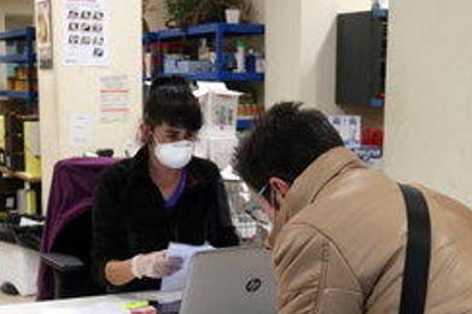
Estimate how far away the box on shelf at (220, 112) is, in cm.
365.6
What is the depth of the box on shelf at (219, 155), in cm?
358.6
